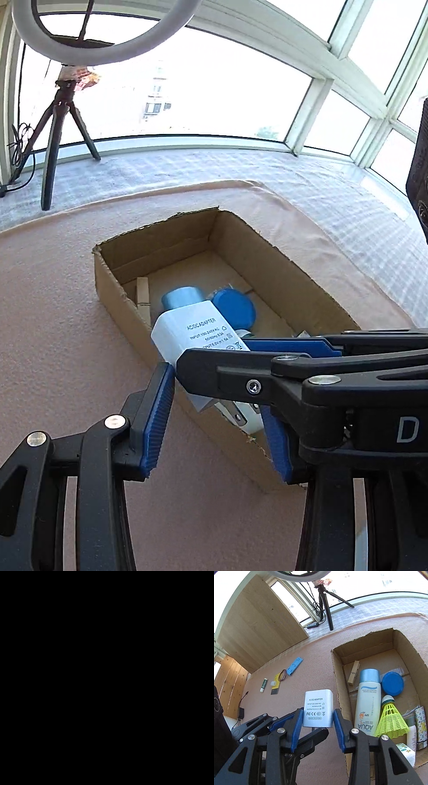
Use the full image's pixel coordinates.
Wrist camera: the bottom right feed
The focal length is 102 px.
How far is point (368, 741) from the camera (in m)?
0.063
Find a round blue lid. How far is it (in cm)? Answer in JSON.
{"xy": [393, 685], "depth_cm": 15.8}
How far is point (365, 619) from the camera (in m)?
0.289
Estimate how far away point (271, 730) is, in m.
0.114
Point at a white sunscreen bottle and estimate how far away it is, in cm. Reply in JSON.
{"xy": [367, 702], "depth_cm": 16.2}
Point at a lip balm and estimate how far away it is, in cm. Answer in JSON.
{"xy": [263, 684], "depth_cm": 43.9}
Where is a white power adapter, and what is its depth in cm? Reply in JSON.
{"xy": [318, 708], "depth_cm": 11.5}
